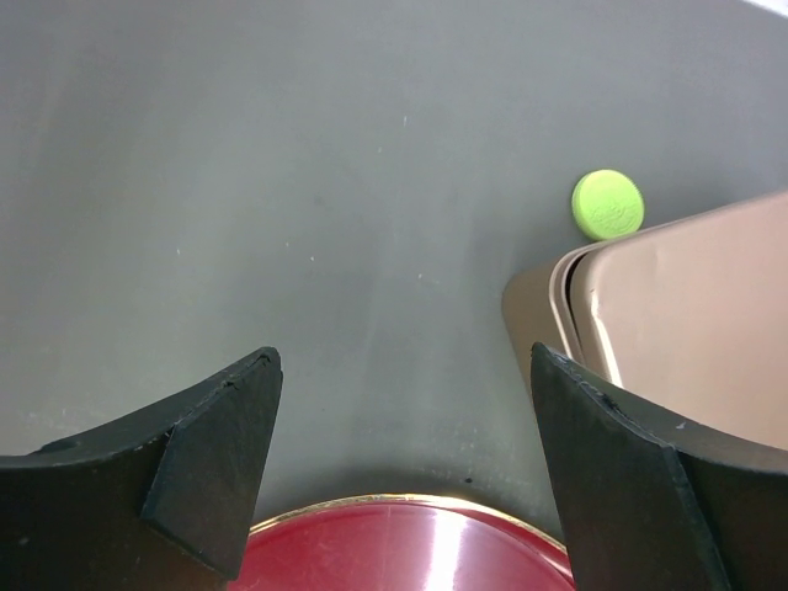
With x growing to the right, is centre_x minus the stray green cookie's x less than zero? yes
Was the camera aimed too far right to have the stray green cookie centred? no
